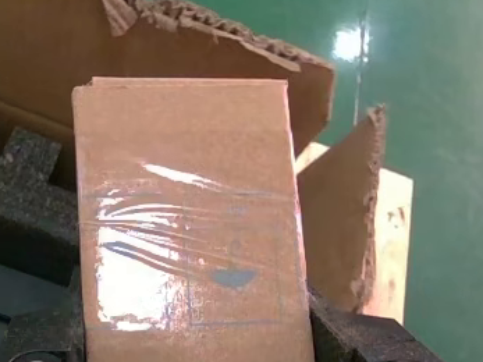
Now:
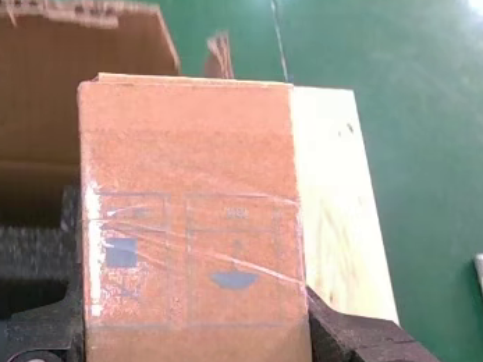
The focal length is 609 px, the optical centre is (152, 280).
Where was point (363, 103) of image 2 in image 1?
[418, 194]
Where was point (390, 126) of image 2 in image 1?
[435, 221]
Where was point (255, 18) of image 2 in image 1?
[339, 85]
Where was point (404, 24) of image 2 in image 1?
[473, 132]
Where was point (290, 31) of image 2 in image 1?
[367, 106]
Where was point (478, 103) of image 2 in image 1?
out of view
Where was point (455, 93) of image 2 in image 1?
out of view
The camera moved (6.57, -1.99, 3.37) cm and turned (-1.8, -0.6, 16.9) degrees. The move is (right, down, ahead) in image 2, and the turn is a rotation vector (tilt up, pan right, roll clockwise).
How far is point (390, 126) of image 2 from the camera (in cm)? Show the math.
In image 1: (435, 221)
Lens distortion: small
With the camera's turn undone = (435, 221) rotated by (1.8, 0.6, -16.9) degrees = (412, 120)
Parallax in x = 412 − 390 = 22 px
Pixels from centre = 412 − 152 = 260 px
Depth = (focal length × move right − pixels from centre × move ahead) ÷ parallax = (609 × 6.57 − 260 × 3.37) ÷ 22 = (4001.13 − 876.2) ÷ 22 = 3124.93 ÷ 22 = 142.0 cm
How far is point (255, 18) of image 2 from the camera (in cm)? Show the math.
In image 1: (339, 85)
Lens distortion: small
With the camera's turn undone = (339, 85) rotated by (1.8, 0.6, -16.9) degrees = (280, 16)
Parallax in x = 280 − 255 = 25 px
Pixels from centre = 280 − 152 = 128 px
Depth = (focal length × move right − pixels from centre × move ahead) ÷ parallax = (609 × 6.57 − 128 × 3.37) ÷ 25 = (4001.13 − 431.36) ÷ 25 = 3569.77 ÷ 25 = 142.8 cm
